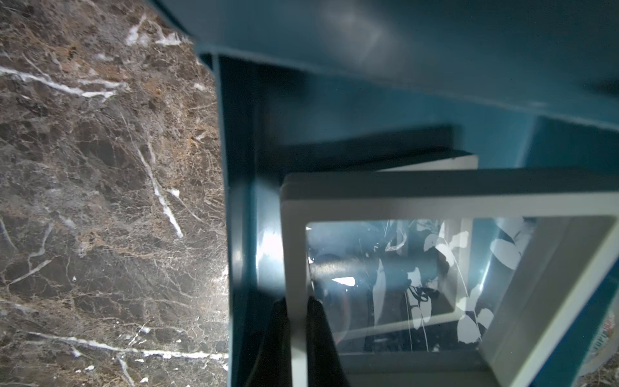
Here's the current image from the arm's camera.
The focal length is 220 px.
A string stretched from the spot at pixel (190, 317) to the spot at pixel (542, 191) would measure two hundred seventy-nine millimetres.
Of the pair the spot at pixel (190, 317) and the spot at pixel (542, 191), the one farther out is the spot at pixel (190, 317).
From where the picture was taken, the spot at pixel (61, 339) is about two hundred eighteen millimetres away.
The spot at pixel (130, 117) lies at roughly one hundred ninety-four millimetres from the camera.
